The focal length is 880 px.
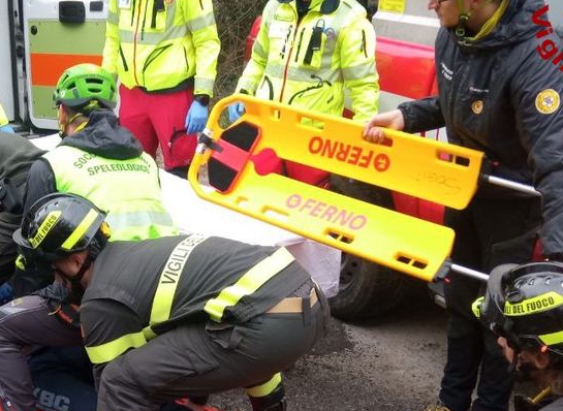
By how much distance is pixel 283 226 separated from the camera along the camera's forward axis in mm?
3550

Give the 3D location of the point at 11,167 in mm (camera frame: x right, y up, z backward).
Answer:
(-1082, 152, -3490)

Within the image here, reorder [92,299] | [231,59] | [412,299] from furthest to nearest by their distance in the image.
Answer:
[231,59]
[412,299]
[92,299]

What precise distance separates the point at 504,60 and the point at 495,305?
110 centimetres

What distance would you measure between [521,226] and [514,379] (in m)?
0.77

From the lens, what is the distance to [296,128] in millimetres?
3740

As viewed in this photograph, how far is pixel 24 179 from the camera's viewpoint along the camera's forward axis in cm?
346

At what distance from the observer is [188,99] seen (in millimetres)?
5173

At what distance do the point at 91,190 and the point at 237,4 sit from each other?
777 centimetres

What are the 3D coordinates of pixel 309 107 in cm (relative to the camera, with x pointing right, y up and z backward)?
(14, 48, -443)

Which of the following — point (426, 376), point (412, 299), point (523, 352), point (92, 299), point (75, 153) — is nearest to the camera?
point (523, 352)

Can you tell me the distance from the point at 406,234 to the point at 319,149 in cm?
55

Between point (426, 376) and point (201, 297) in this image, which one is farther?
point (426, 376)

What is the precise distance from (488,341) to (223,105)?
4.94ft

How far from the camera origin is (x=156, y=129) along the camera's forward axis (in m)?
5.14

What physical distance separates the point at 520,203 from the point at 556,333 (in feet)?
3.71

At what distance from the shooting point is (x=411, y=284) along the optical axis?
4.75 meters

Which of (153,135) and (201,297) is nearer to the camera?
(201,297)

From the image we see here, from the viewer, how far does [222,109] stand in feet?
12.9

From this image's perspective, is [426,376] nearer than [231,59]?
Yes

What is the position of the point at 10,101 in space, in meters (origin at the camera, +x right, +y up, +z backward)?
(-1.89, 0.72, -6.09)

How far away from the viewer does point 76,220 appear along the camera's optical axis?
8.79 ft

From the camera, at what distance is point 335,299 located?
4637 mm
